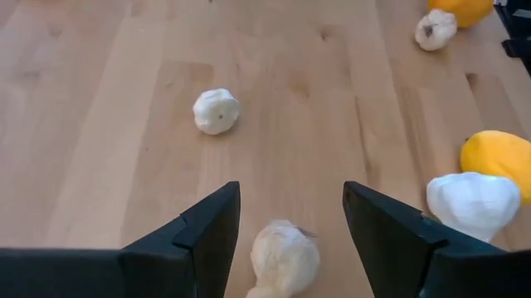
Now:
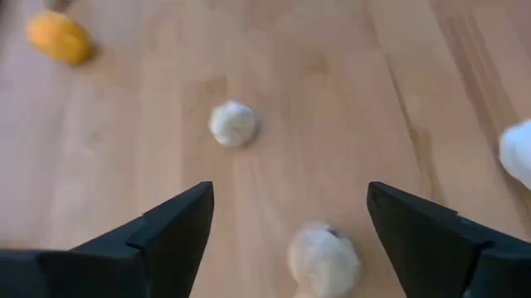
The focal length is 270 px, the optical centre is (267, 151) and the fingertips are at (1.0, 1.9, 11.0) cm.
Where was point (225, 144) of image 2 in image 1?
[203, 129]
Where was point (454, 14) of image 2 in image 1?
[404, 85]
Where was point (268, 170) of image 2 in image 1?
[239, 164]
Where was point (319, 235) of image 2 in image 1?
[290, 230]
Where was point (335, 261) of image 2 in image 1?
[304, 256]
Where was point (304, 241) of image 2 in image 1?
[276, 233]
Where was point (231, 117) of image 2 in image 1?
[221, 103]
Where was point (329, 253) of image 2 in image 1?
[300, 247]
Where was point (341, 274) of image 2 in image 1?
[306, 269]
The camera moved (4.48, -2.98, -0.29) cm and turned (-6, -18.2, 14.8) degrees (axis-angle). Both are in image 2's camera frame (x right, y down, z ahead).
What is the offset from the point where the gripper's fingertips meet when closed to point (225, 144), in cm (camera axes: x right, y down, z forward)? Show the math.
In image 1: (203, 129)
Lens distortion: small
Without the rotation = (203, 129) rotated by (6, 18.2, -14.8) degrees = (282, 107)
Shift in x = 282 − 225 = 57 px
Pixels from centre = 282 − 267 = 15 px
Depth = (focal length × move right − pixels from centre × move ahead) ÷ shift = (270 × 4.48 − 15 × (-0.29)) ÷ 57 = (1209.6 − (-4.35)) ÷ 57 = 1213.95 ÷ 57 = 21.3 cm
Right of the camera = (x − centre x) × depth ÷ focal length = (225 − 267) × 21.3 ÷ 270 = -3.3 cm
Down from the camera = (y − centre y) × depth ÷ focal length = (144 − 151) × 21.3 ÷ 270 = -0.6 cm
Offset = (right, down, depth) − fingertips = (-3.3, -0.6, 21.3) − (1.0, 1.9, 11.0) = (-4.3, -2.5, 10.3) cm
Between the fingers? no
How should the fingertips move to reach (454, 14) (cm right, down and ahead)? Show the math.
In image 1: (404, 85)
Lens distortion: small
Without the rotation = (404, 85) rotated by (6, 18.2, -14.8) degrees = (512, -24)
Shift in x = 512 − 454 = 58 px
Pixels from centre = 512 − 267 = 245 px
Depth = (focal length × move right − pixels from centre × move ahead) ÷ shift = (270 × 4.48 − 245 × (-0.29)) ÷ 58 = (1209.6 − (-71.05)) ÷ 58 = 1280.65 ÷ 58 = 22.1 cm
Right of the camera ≈ 15.5 cm
Down from the camera ≈ -11.4 cm
Offset = (right, down, depth) − fingertips = (15.5, -11.4, 22.1) − (1.0, 1.9, 11.0) = (14.5, -13.3, 11.1) cm
Between the fingers? no
